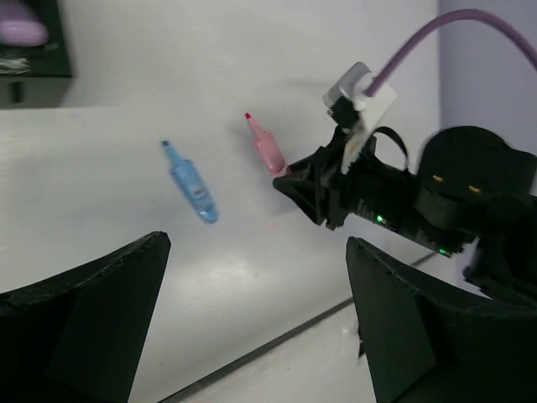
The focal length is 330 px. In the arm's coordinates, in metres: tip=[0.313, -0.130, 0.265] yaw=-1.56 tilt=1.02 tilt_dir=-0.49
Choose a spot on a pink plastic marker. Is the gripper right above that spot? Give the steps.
Pink plastic marker: at (265, 144)
Where the gripper would land: (118, 212)
Error right in the image ≈ 0.155 m
Error up in the image ≈ 0.079 m
Image right, in the arm's axes = (cos(yaw), sin(yaw)) = (cos(-1.56), sin(-1.56)) = (0.011, -1.000)
Image up, in the arm's axes = (-sin(yaw), cos(yaw)) = (1.000, 0.011)
Move = error right * image right + error up * image up = 0.155 * (0.011, -1.000) + 0.079 * (1.000, 0.011) = (0.081, -0.154) m
New position = tip + move = (0.313, -0.130) + (0.081, -0.154) = (0.394, -0.284) m
Length of the move = sqrt(0.081^2 + (-0.154)^2) = 0.174 m
Lined up (within 0.02 m)? 0.174 >= 0.02, so no
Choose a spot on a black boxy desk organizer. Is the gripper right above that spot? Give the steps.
Black boxy desk organizer: at (36, 75)
Where the gripper would land: (118, 212)
Error right in the image ≈ -0.075 m
Error up in the image ≈ 0.093 m
Image right, in the arm's axes = (cos(yaw), sin(yaw)) = (cos(-1.56), sin(-1.56)) = (0.011, -1.000)
Image up, in the arm's axes = (-sin(yaw), cos(yaw)) = (1.000, 0.011)
Move = error right * image right + error up * image up = -0.075 * (0.011, -1.000) + 0.093 * (1.000, 0.011) = (0.092, 0.076) m
New position = tip + move = (0.313, -0.130) + (0.092, 0.076) = (0.405, -0.054) m
Length of the move = sqrt(0.092^2 + 0.076^2) = 0.119 m
Lined up (within 0.02 m)? 0.119 >= 0.02, so no
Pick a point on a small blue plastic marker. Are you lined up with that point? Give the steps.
Small blue plastic marker: at (187, 178)
Where the gripper would land: (118, 212)
Error right in the image ≈ 0.072 m
Error up in the image ≈ 0.038 m
Image right, in the arm's axes = (cos(yaw), sin(yaw)) = (cos(-1.56), sin(-1.56)) = (0.011, -1.000)
Image up, in the arm's axes = (-sin(yaw), cos(yaw)) = (1.000, 0.011)
Move = error right * image right + error up * image up = 0.072 * (0.011, -1.000) + 0.038 * (1.000, 0.011) = (0.039, -0.072) m
New position = tip + move = (0.313, -0.130) + (0.039, -0.072) = (0.352, -0.202) m
Length of the move = sqrt(0.039^2 + (-0.072)^2) = 0.082 m
Lined up (within 0.02 m)? 0.082 >= 0.02, so no
